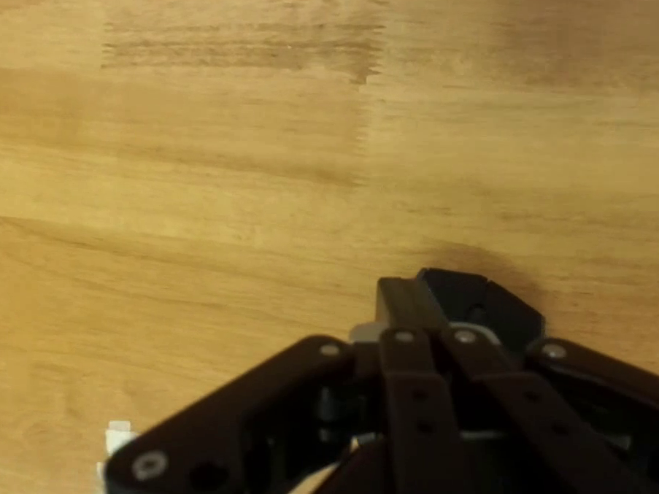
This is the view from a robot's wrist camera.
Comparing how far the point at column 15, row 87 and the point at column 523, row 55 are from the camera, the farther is the point at column 15, row 87.
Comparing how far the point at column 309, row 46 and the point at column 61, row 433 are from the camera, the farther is the point at column 61, row 433.
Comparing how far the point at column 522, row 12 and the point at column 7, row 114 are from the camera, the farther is the point at column 7, row 114.
